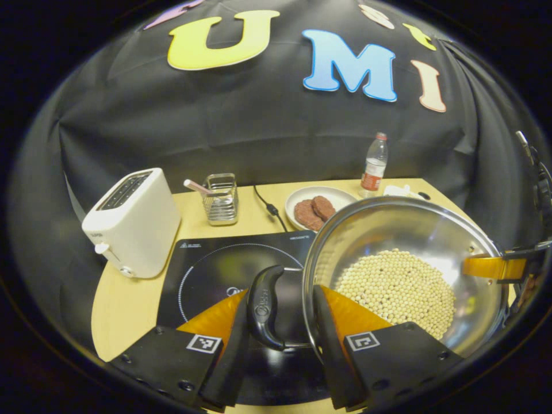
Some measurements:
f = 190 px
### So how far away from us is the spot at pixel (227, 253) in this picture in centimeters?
31.3 centimetres.

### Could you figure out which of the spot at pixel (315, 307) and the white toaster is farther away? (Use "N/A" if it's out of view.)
The white toaster.

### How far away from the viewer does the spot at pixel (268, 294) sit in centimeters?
11.5 centimetres.

